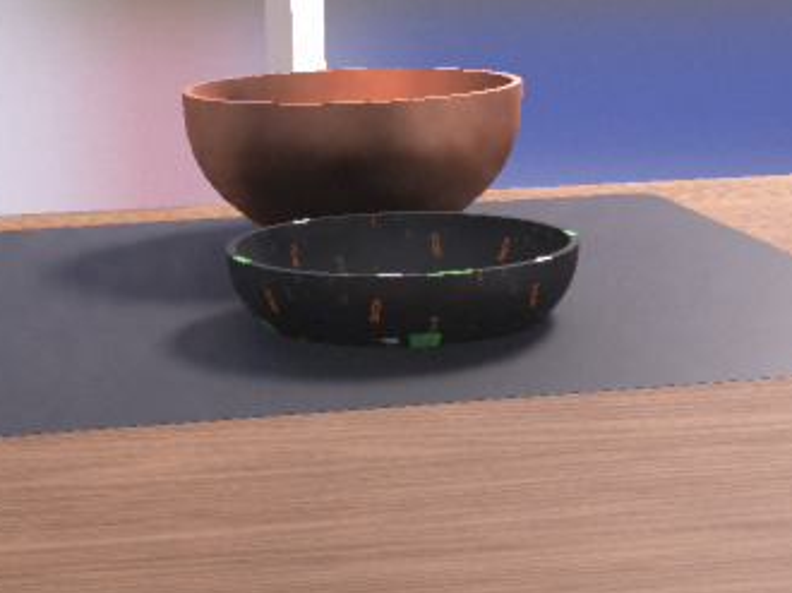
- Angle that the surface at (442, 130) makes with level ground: 84°
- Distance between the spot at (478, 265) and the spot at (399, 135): 3.2 inches
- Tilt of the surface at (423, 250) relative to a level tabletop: 66°
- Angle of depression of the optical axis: 12°
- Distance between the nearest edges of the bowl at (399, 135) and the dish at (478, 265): 1.7 inches
